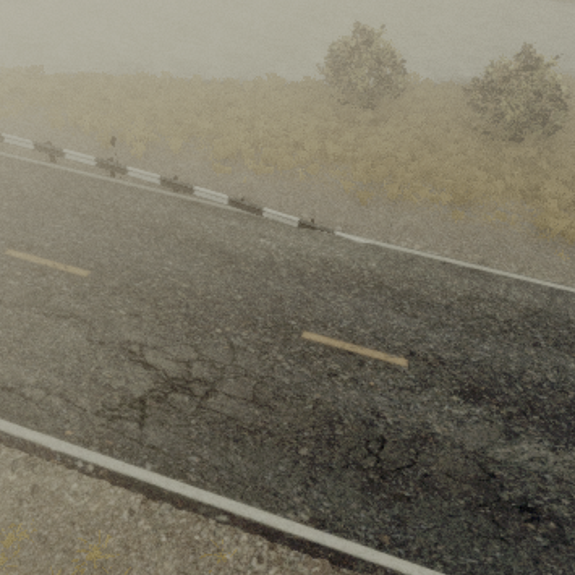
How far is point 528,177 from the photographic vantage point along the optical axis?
1576 centimetres

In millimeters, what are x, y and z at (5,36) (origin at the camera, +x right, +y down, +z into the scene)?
(-13185, -11856, 23711)

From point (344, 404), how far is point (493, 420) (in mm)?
2808

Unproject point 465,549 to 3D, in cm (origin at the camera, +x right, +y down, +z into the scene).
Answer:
(280, 404, 846)

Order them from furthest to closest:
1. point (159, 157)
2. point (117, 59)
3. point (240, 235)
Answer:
point (117, 59), point (159, 157), point (240, 235)

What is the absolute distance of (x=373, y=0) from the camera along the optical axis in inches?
1179

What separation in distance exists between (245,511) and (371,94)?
14.3 meters

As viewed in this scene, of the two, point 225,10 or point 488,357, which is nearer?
point 488,357

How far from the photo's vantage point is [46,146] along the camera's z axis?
1471 cm

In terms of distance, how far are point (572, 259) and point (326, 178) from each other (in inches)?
285

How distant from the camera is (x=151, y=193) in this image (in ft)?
47.7

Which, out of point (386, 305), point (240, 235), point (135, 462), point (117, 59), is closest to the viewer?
point (135, 462)

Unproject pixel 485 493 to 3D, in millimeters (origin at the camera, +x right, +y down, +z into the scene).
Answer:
(3349, 3410, 9015)

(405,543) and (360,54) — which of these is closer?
(405,543)

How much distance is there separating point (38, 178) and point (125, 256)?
452 centimetres

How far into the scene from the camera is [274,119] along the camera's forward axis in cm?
1824

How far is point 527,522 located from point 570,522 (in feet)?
2.39

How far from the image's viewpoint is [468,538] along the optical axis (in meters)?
8.56

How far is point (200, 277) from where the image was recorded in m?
12.2

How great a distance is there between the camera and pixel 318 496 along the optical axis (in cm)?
896

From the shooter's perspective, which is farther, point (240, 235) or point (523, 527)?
point (240, 235)

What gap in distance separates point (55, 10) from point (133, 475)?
2675 cm

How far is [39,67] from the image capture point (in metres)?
19.3
